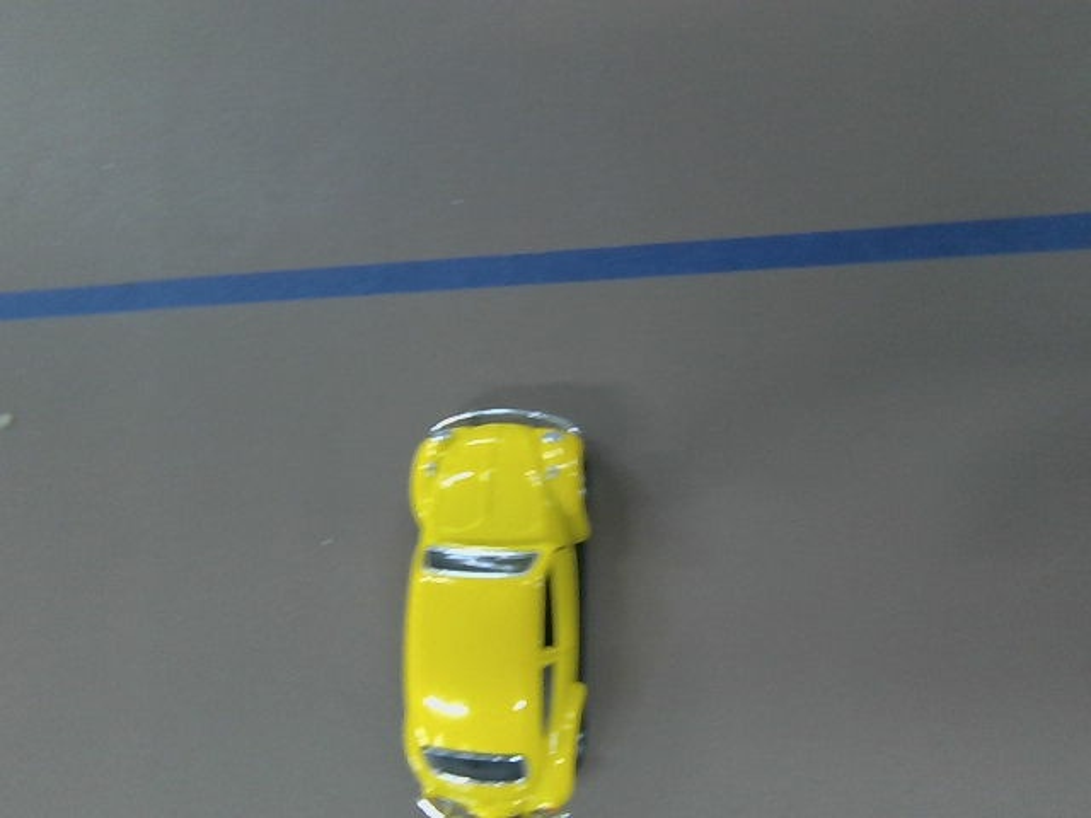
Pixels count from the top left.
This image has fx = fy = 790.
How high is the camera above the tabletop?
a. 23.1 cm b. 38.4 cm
a.
